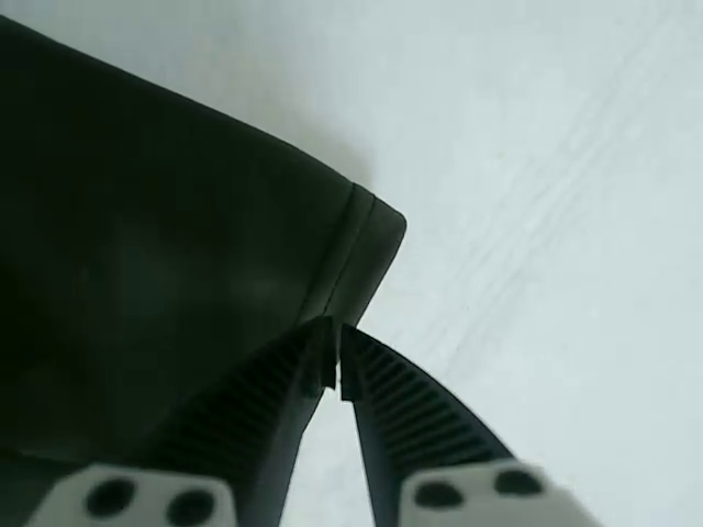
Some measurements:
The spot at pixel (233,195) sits 145 millimeters from the camera.
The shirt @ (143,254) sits 146 millimeters from the camera.
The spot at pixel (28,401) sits 153 millimeters from the camera.
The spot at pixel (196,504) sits 72 millimeters from the camera.
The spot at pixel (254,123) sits 152 millimeters from the camera.
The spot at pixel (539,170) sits 170 millimeters from the camera.
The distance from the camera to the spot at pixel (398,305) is 174 millimeters.
